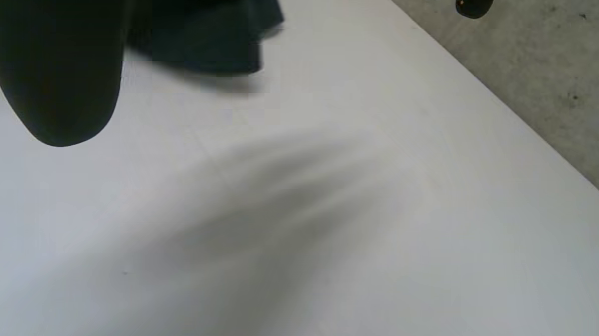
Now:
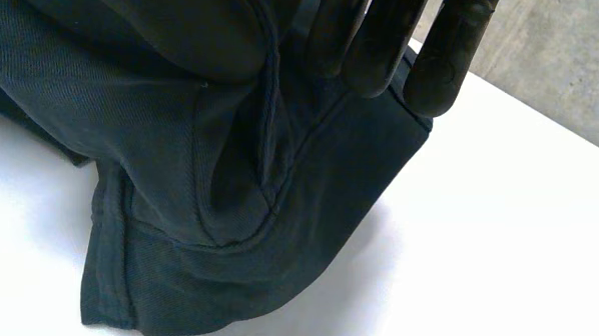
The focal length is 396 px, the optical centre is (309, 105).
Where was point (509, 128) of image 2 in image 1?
[440, 86]
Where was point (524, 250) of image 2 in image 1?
[398, 162]
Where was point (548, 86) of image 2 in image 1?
[493, 61]
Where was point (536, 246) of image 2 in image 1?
[410, 162]
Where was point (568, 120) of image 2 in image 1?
[503, 92]
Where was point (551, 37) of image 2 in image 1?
[503, 18]
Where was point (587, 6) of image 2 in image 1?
out of view
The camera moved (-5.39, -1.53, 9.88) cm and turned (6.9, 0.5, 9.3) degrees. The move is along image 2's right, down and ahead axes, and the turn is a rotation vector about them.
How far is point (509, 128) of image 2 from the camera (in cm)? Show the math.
In image 1: (440, 86)
Lens distortion: small
With the camera's turn undone = (440, 86) rotated by (-6.9, -0.5, -9.3) degrees = (435, 113)
Disparity in x = 435 - 509 = -74 px
Pixels from centre = 435 - 309 = 126 px
Depth = (focal length × move right - pixels from centre × move ahead) / disparity = (396 × (-5.39) - 126 × 9.88) / (-74) = (-2134.44 - 1244.88) / (-74) = -3379.32 / (-74) = 45.7 cm
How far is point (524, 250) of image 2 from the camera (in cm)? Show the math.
In image 1: (398, 162)
Lens distortion: small
With the camera's turn undone = (398, 162) rotated by (-6.9, -0.5, -9.3) degrees = (408, 196)
Disparity in x = 408 - 524 = -116 px
Pixels from centre = 408 - 309 = 99 px
Depth = (focal length × move right - pixels from centre × move ahead) / disparity = (396 × (-5.39) - 99 × 9.88) / (-116) = (-2134.44 - 978.12) / (-116) = -3112.56 / (-116) = 26.8 cm
